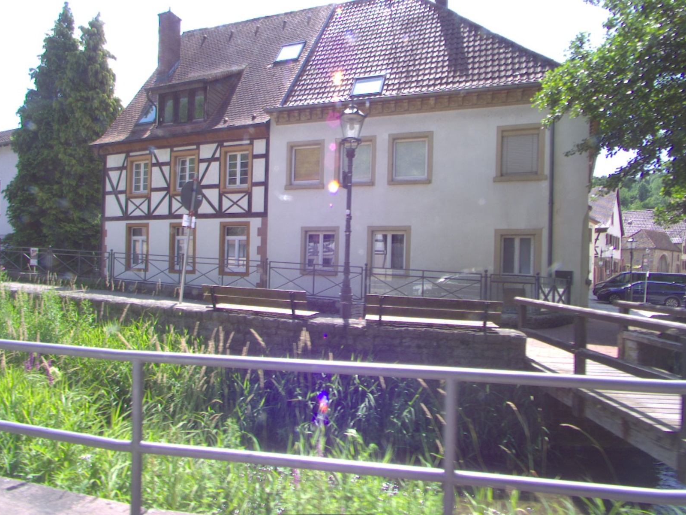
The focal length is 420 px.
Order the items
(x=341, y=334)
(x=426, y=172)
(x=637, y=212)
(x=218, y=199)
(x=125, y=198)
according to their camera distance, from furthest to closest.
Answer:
(x=637, y=212)
(x=125, y=198)
(x=218, y=199)
(x=426, y=172)
(x=341, y=334)

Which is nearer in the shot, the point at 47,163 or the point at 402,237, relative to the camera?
the point at 402,237

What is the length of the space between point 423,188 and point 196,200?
7403 mm

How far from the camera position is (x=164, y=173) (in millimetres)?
16463

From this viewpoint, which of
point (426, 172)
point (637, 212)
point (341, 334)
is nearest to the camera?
point (341, 334)

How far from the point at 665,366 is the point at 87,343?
36.0 feet

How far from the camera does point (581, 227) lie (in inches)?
476

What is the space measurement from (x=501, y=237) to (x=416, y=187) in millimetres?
2957

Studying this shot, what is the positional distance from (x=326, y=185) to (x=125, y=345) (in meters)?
8.57

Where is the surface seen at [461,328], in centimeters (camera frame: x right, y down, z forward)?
(183, 106, 658)

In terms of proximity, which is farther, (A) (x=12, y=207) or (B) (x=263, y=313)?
(A) (x=12, y=207)

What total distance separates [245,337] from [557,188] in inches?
390

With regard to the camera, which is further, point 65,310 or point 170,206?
point 170,206

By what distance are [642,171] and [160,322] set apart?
9.22 m

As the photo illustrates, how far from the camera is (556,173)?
40.6ft

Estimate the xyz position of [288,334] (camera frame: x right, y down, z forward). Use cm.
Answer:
(-89, 120, 674)

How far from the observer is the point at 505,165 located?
1285 centimetres

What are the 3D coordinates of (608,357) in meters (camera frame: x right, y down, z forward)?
(4.43, 1.61, 7.24)

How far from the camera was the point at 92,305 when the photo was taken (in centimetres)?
829

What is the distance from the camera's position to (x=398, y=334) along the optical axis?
6378 millimetres

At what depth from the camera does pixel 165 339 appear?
7.17 meters

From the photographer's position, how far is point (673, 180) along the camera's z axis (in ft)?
28.3

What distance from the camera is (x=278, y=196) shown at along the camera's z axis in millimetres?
14836
